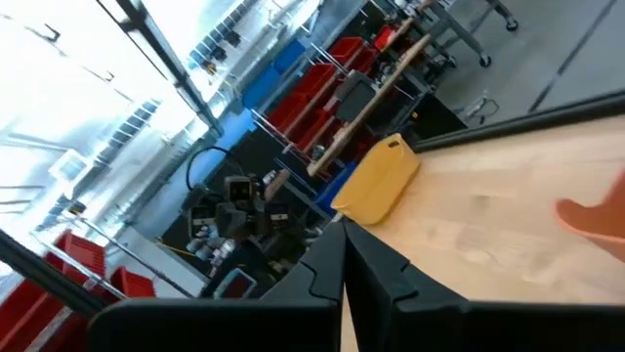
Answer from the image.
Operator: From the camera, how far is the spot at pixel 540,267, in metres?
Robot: approximately 0.281 m
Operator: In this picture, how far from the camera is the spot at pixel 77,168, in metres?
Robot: approximately 3.310 m
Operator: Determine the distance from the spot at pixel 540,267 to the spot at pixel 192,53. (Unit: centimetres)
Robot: approximately 405.4 cm
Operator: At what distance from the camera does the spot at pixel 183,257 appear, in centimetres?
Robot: approximately 398.0 cm
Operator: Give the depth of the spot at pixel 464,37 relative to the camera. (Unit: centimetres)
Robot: approximately 339.1 cm
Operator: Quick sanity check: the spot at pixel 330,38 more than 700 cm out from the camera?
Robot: no
